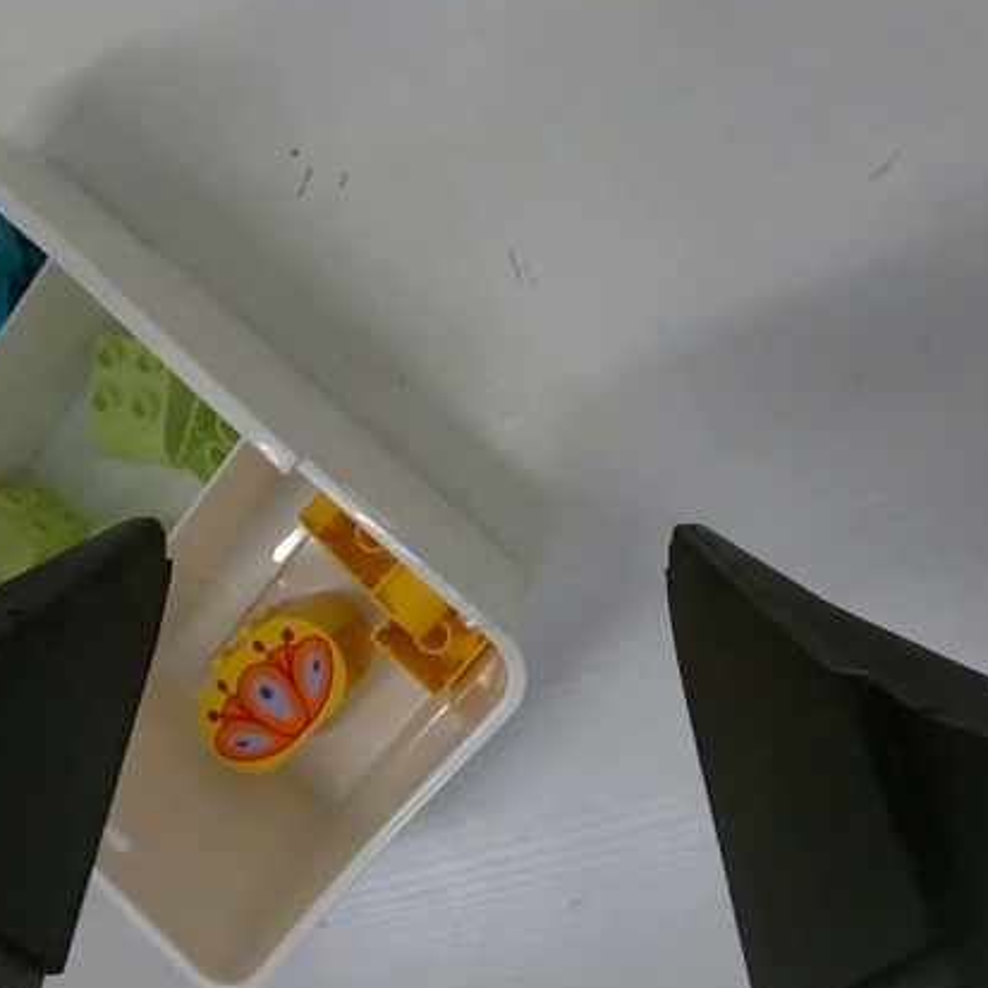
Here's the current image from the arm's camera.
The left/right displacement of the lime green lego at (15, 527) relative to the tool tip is 154 mm left.
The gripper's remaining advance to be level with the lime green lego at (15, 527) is 109 mm.
